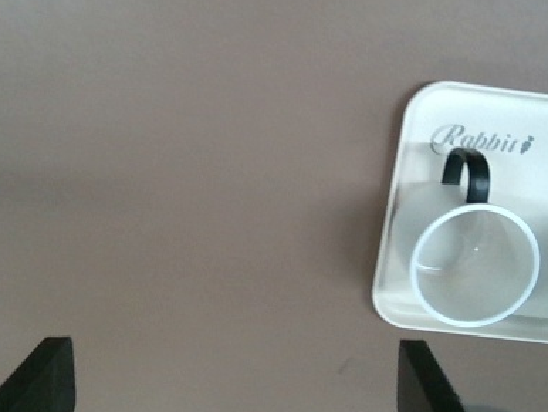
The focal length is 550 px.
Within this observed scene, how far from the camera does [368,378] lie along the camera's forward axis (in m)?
0.533

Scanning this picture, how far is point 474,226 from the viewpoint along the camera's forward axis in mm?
485

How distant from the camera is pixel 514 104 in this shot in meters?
0.455

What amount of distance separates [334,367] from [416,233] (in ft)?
0.599

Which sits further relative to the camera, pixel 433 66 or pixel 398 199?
pixel 398 199

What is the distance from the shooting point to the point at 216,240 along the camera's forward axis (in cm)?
49.0

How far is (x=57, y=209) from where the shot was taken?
0.479 m

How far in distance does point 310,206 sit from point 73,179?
0.206 meters

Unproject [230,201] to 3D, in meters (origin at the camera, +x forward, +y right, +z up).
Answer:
(0.479, -0.038, 0.005)

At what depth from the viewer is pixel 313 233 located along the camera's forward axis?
1.607 ft

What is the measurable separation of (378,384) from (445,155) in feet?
0.742

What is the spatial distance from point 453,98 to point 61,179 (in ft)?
1.113

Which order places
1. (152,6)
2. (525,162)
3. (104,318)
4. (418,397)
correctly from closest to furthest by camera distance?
(418,397) → (152,6) → (525,162) → (104,318)

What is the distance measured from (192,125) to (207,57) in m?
0.058

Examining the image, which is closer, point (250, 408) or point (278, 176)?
point (278, 176)

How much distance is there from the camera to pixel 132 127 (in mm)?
459

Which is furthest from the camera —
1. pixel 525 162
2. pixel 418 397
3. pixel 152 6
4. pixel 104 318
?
pixel 104 318

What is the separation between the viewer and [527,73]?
45.1cm

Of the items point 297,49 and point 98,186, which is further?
point 98,186

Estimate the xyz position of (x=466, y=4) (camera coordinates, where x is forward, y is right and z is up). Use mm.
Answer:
(434, 156, 163)

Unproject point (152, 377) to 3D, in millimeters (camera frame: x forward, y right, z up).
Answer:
(528, -114, -160)

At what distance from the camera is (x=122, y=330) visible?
0.513 m

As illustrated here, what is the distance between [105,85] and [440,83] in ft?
0.904
